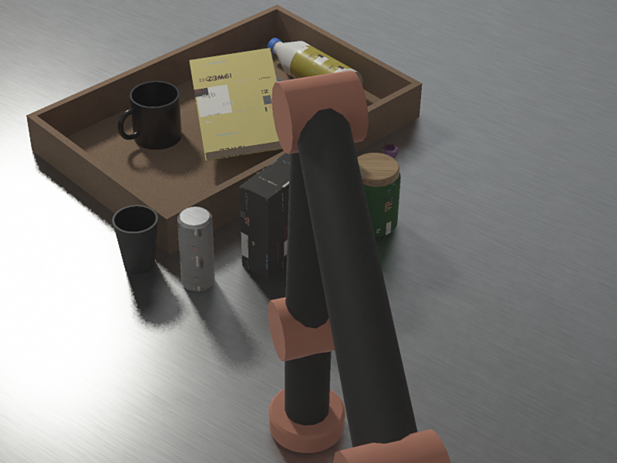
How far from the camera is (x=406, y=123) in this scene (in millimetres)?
2355

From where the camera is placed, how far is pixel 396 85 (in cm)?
236.4

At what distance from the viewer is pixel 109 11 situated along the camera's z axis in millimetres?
2672

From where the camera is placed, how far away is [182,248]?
1934 mm

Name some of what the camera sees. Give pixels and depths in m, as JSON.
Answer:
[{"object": "cup", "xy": [136, 237], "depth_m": 1.952}, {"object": "nut", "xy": [390, 150], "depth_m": 2.284}]

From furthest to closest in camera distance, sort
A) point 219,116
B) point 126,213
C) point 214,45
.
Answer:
1. point 214,45
2. point 219,116
3. point 126,213

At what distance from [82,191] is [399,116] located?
1.953 ft

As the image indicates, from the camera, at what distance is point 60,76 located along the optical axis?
2.470m

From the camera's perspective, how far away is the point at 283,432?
1714mm

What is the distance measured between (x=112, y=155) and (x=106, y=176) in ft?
0.561

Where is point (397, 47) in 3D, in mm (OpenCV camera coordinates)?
(182, -376, 2571)

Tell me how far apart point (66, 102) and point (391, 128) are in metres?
0.594

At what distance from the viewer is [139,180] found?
2.201 meters

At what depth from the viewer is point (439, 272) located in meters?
2.026

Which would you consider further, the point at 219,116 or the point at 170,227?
the point at 219,116

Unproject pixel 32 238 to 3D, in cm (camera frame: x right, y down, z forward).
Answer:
(-45.6, 1.1, 208.0)

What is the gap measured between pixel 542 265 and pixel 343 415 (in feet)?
1.619

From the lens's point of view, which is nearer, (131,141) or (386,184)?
(386,184)
